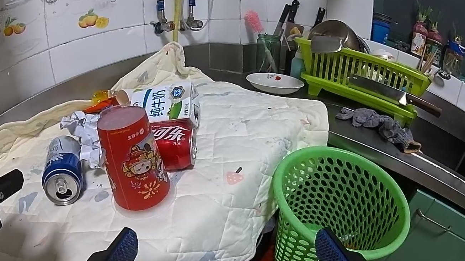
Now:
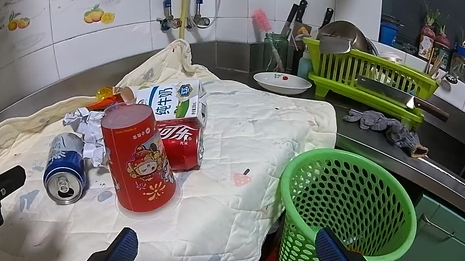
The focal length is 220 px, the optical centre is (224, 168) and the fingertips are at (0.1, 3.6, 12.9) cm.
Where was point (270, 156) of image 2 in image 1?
[263, 155]
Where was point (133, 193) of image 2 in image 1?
[128, 192]
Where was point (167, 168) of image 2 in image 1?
[161, 167]
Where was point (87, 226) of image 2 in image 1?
[85, 226]
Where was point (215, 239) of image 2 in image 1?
[210, 236]
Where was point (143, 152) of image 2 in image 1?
[137, 152]
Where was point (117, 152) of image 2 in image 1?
[112, 153]
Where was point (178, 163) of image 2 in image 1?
[172, 163]
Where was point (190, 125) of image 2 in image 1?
[182, 125]
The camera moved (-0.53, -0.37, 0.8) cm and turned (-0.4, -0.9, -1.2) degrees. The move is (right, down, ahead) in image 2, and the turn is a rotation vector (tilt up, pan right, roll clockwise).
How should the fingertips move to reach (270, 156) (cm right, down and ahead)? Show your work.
In image 1: (263, 155)
Lens distortion: small
With the camera's turn undone = (263, 155) rotated by (0.4, 0.9, 1.2) degrees = (267, 154)
Disparity in x = 267 - 270 = -3 px, too small to triangulate
Estimated depth: about 34.8 cm
Right of the camera: about 7.5 cm
Down from the camera: about -1.9 cm
From the fingertips = (right, down, depth) - fingertips = (7.5, -1.9, 34.8) - (0.1, 3.6, 12.9) = (7.4, -5.5, 21.9) cm
If I closed now, would that point be between the fingertips? no
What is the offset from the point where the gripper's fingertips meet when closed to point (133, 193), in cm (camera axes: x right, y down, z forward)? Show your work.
In image 1: (128, 192)
Lens distortion: small
With the camera's turn undone = (128, 192) rotated by (0.4, 0.9, 1.2) degrees = (132, 188)
Disparity in y = 188 - 193 = -5 px, too small to triangulate
Estimated depth: about 22.2 cm
Right of the camera: about -9.8 cm
Down from the camera: about 2.8 cm
From the fingertips = (right, down, depth) - fingertips = (-9.8, 2.8, 22.2) - (0.1, 3.6, 12.9) = (-9.9, -0.8, 9.3) cm
If I closed now, would that point be between the fingertips? no
